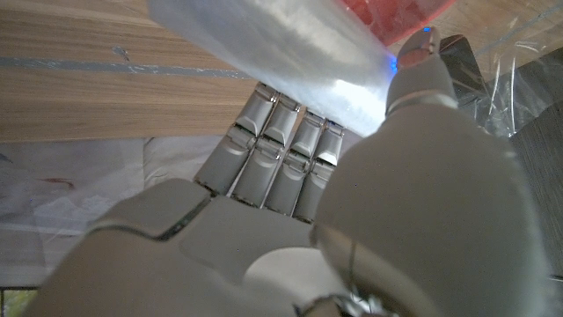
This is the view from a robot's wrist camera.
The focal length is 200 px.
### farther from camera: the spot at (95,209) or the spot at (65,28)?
Of the spot at (95,209) and the spot at (65,28), the one with the larger depth is the spot at (95,209).

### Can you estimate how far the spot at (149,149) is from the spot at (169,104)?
In the real scene, the spot at (169,104) and the spot at (149,149) are separated by 0.182 metres, point to point.

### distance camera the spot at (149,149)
The distance between the lens and the spot at (149,149) is 0.487 metres.

